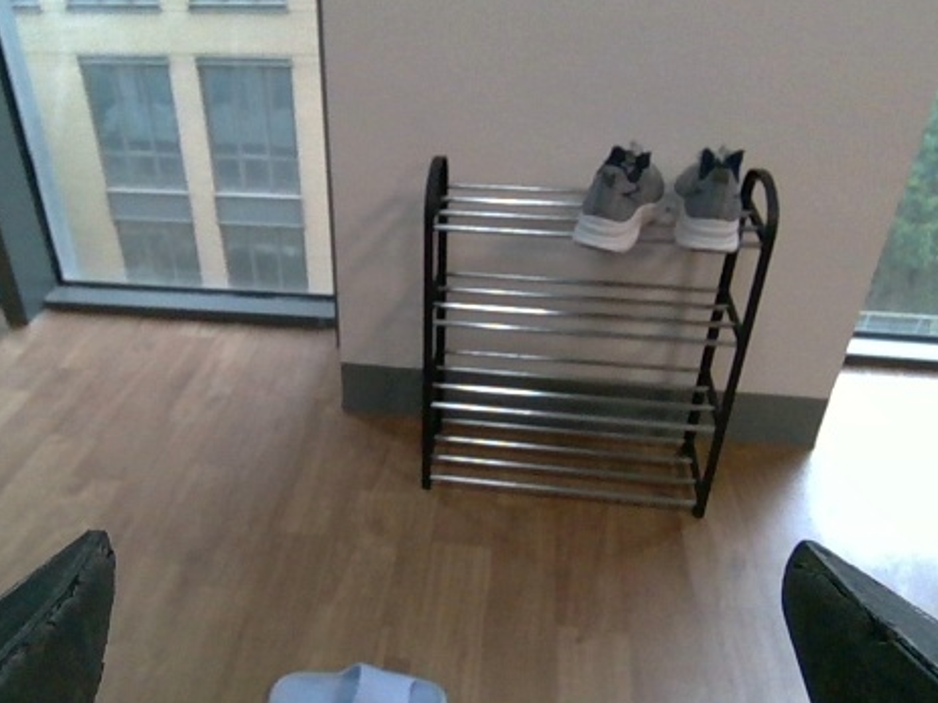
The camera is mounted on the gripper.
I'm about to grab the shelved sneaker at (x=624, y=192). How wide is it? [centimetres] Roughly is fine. 10
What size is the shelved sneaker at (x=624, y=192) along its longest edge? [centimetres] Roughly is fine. 14
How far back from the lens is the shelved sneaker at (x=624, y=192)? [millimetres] 1071
